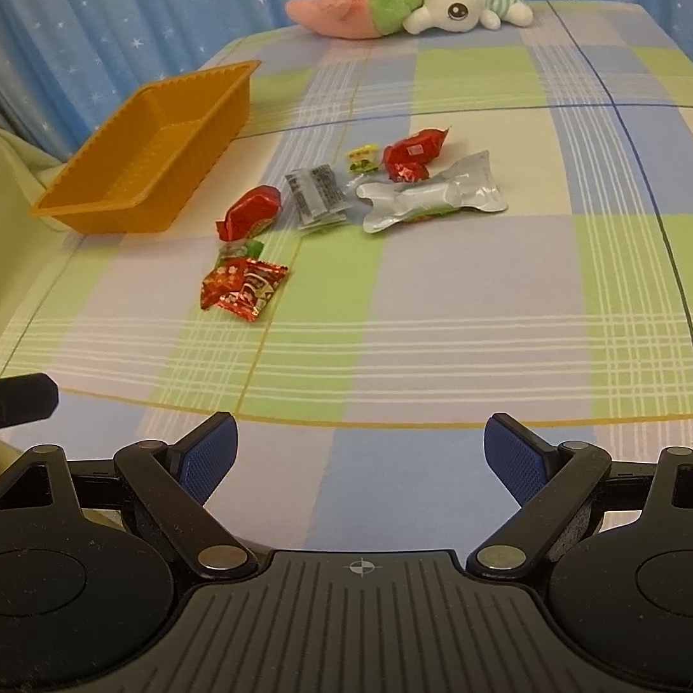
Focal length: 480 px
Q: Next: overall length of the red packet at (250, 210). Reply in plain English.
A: Looks like 6.6 cm.
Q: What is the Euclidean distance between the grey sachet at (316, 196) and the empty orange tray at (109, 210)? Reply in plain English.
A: I get 20.0 cm.
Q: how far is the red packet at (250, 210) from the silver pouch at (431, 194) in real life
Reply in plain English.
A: That's roughly 15.3 cm.
